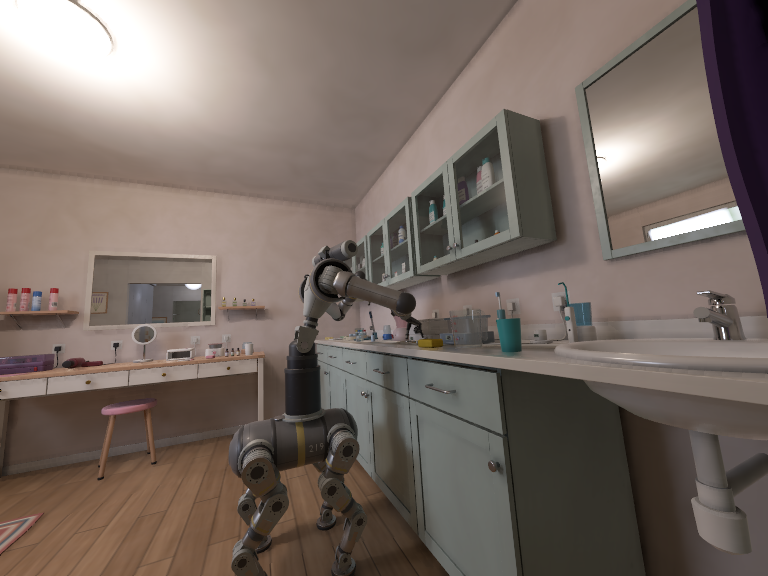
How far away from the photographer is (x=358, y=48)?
1600mm

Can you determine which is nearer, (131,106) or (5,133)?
(131,106)

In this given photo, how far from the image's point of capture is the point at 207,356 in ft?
8.036

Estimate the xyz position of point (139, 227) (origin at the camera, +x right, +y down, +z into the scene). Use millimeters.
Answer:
(-2368, -586, 2785)

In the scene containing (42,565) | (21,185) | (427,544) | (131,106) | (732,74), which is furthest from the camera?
(21,185)

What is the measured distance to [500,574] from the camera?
805mm

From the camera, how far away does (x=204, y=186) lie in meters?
2.962

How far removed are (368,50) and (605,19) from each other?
111.6 cm

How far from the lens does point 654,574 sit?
3.028ft

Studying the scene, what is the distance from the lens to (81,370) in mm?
2062

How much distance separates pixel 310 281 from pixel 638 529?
146.1 cm

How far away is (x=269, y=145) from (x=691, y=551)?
121.91 inches

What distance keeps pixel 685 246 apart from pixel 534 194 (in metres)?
0.516

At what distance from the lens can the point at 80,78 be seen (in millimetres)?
1680

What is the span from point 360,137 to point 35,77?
1943mm

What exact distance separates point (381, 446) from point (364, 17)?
2.228 m

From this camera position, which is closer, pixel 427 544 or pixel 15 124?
pixel 427 544

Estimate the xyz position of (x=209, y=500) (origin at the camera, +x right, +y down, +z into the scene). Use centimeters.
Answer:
(-103.7, 126.3, 170.9)

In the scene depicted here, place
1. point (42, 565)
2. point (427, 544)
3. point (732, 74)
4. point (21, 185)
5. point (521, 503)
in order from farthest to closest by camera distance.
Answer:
point (21, 185) > point (42, 565) > point (427, 544) > point (521, 503) > point (732, 74)

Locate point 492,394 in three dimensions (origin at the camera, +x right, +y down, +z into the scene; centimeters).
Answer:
(31.2, 30.6, 82.6)

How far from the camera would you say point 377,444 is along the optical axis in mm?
1624

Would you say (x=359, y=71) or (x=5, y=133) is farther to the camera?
(x=5, y=133)

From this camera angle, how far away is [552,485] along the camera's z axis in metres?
0.832
